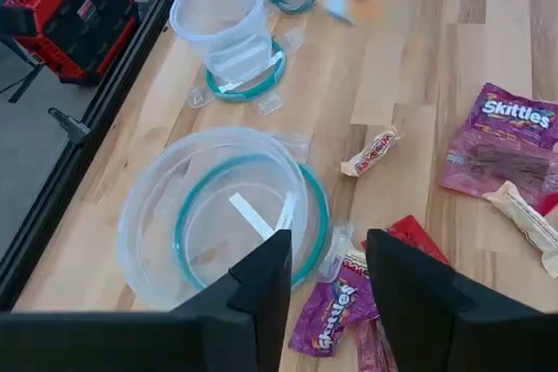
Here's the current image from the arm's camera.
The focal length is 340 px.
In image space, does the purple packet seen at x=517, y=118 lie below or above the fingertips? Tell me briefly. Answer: The purple packet seen at x=517, y=118 appears above the fingertips in the image.
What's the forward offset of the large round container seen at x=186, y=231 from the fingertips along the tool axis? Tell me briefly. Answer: About 22.5 cm along the axis.
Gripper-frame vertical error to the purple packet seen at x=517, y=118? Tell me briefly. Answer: Moving 0.8 cm up aligns it.
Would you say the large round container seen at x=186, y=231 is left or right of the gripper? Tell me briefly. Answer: The answer is left.
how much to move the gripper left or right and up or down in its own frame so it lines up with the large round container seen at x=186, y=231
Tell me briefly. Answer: Go 13.5 cm left and 11.2 cm down.
